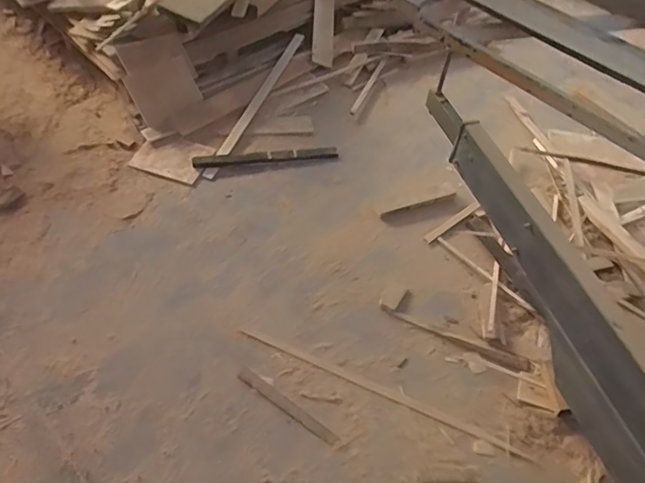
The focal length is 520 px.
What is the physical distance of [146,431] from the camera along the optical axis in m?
1.497

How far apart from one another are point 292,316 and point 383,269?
383 mm

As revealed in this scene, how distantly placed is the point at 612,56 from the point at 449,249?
31.22 inches

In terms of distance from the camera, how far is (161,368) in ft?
5.288

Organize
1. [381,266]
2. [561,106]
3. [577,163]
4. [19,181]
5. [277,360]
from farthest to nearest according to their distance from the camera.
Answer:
[577,163] → [19,181] → [381,266] → [277,360] → [561,106]

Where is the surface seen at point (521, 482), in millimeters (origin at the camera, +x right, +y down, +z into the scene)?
(564, 684, 1480)

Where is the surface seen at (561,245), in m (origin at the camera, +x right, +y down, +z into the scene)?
(0.683, 0.012, 1.489)

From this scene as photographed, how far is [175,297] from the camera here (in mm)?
1765

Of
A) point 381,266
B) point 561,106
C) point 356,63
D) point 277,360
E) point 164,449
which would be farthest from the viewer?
point 356,63

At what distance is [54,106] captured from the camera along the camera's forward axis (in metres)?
2.520

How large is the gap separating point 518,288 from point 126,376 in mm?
1349

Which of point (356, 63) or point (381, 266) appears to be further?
point (356, 63)

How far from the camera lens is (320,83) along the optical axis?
8.433 ft

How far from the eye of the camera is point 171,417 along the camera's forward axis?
5.016 feet

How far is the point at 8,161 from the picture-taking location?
2142 mm

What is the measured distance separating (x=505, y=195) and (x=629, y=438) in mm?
745

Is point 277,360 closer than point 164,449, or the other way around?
point 164,449

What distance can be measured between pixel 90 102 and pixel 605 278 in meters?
2.286

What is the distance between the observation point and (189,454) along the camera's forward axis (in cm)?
147.8

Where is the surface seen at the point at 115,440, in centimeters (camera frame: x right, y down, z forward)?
(-58.3, 56.2, 147.1)

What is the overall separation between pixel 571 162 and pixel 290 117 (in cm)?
128.6

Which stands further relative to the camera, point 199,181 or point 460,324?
point 199,181

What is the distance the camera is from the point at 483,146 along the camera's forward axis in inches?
68.38
